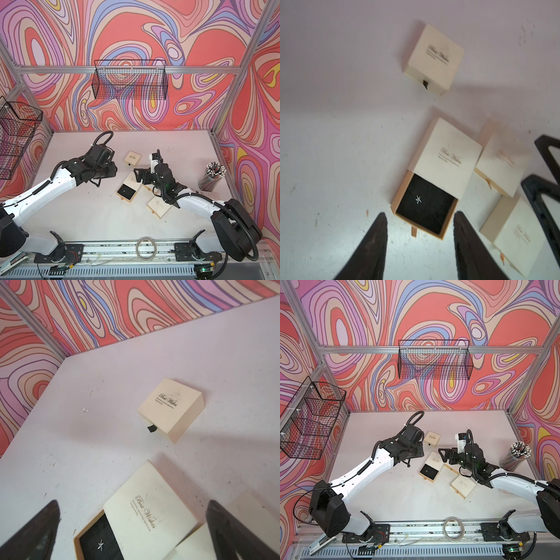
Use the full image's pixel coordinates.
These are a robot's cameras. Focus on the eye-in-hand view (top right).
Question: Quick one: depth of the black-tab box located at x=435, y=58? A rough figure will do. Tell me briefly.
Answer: Roughly 11 inches from the viewpoint.

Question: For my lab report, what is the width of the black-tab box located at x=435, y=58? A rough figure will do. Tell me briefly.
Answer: About 3 inches across.

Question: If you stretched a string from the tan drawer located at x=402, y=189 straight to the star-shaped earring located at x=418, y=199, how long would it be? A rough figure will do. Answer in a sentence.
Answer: I'd say 1 inch.

